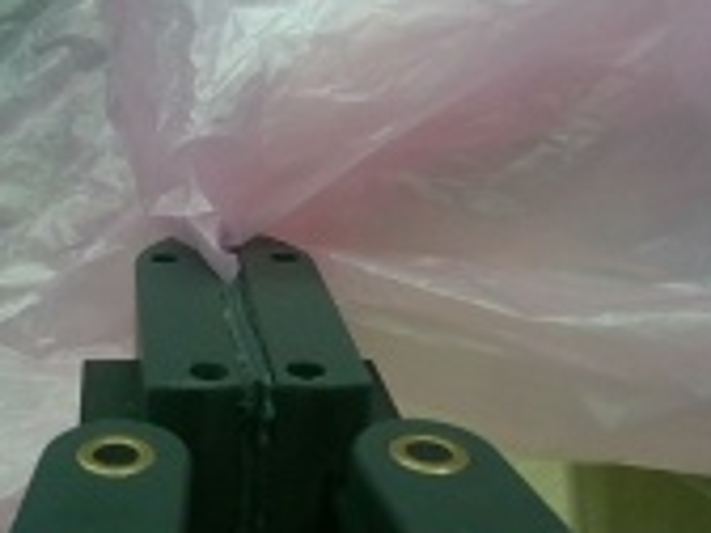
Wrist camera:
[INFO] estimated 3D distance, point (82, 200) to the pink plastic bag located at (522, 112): 2.9 in
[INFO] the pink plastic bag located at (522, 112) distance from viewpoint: 5.4 in
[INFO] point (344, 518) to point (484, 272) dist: 2.5 in
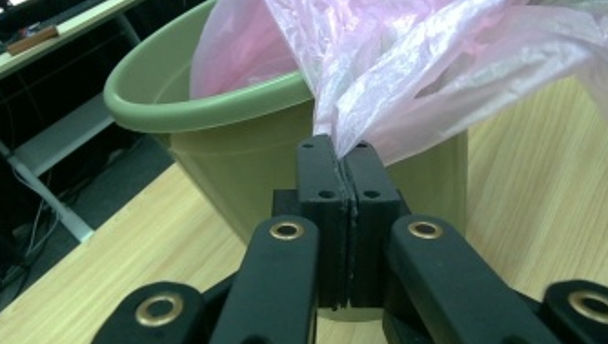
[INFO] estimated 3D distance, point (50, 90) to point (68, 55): 7.1 in
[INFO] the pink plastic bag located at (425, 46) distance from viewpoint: 4.5 in
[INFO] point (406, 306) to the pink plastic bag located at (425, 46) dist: 3.0 in
